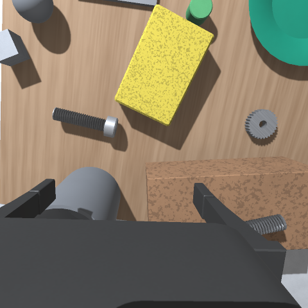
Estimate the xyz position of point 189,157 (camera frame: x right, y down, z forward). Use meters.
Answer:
(0.046, 0.005, 0.290)

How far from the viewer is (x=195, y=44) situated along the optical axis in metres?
0.232

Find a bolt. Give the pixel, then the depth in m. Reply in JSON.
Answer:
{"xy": [87, 121], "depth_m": 0.252}

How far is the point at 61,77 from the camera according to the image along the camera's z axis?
0.259m

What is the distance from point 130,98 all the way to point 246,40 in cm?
15.6

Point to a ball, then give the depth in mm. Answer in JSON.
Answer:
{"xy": [34, 9], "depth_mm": 213}

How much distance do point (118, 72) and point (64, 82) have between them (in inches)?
2.63

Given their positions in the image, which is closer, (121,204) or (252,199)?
(252,199)

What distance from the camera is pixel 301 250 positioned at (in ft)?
1.089

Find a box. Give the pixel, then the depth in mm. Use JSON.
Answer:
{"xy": [241, 192], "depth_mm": 232}

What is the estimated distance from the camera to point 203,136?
0.286m

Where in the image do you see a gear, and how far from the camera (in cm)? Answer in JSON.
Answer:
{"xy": [265, 126], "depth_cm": 27.8}

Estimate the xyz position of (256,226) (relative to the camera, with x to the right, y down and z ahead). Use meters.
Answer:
(0.099, 0.071, 0.219)

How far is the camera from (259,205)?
0.775ft

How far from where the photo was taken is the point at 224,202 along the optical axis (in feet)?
0.764

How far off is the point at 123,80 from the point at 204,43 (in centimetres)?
9.3

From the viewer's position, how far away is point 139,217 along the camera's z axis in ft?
0.998

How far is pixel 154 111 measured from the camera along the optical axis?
0.243 m

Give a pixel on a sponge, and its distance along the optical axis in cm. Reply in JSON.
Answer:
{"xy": [163, 65], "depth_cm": 23.4}

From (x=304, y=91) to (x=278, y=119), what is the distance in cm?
4.4

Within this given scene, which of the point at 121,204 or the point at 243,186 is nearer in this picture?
the point at 243,186

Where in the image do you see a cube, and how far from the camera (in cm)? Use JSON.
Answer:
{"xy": [8, 47], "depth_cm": 22.5}
